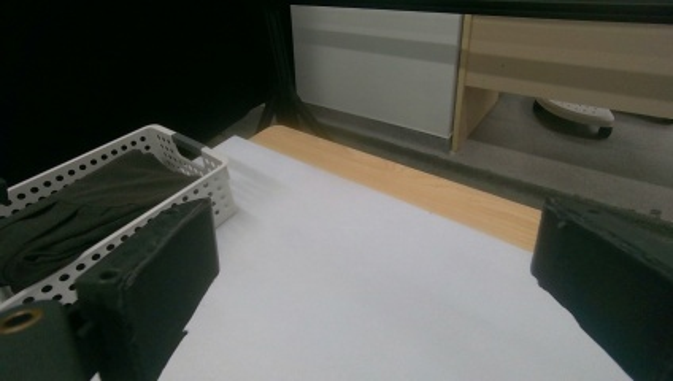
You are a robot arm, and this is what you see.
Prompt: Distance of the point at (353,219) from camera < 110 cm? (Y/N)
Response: Y.

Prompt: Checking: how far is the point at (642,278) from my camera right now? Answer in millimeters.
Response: Approximately 62 mm.

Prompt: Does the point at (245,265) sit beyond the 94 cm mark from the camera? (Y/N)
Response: N.

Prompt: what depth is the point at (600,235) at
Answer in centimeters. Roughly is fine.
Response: Approximately 7 cm.

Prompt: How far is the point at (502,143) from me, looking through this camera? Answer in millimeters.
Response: Approximately 1637 mm.

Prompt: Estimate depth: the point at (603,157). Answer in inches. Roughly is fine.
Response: Approximately 58 in.

